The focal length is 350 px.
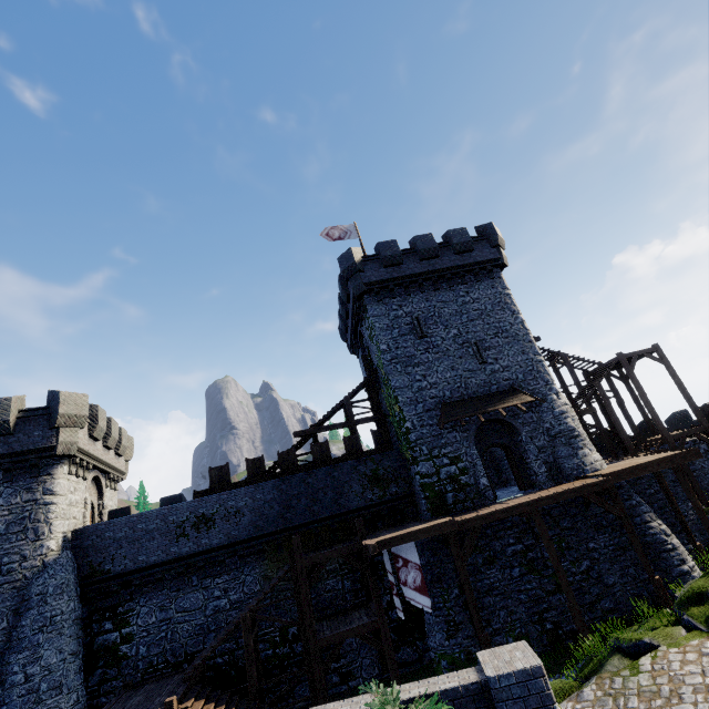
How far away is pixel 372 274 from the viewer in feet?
76.7

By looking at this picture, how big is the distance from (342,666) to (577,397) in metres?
21.9

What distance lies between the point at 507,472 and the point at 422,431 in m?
10.3

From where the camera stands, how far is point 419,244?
2384 cm

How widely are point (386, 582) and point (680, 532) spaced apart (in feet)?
55.5

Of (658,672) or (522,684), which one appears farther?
(658,672)

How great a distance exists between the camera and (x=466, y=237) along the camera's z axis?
2422cm

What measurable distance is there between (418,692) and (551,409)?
17.8 m

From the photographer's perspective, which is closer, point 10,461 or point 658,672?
point 658,672

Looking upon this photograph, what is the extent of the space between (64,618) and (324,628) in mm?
11280

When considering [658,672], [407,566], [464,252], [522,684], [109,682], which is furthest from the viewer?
[464,252]

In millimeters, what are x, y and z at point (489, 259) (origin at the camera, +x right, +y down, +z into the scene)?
(9178, -6458, 24172)

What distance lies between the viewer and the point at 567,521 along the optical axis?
709 inches

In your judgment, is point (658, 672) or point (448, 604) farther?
point (448, 604)

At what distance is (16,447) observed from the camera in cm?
1706

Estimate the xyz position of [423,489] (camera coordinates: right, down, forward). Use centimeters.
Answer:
(368, 716, 1886)

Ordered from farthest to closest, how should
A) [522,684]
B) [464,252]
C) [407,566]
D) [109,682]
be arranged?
1. [464,252]
2. [109,682]
3. [407,566]
4. [522,684]

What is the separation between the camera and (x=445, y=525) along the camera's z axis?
1536cm

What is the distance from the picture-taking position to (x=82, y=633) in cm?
1616

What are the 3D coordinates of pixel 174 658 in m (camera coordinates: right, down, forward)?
(-8.51, 14.38, 16.77)

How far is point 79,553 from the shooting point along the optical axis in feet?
57.6

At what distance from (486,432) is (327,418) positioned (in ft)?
33.6

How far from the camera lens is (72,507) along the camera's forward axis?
18.3m
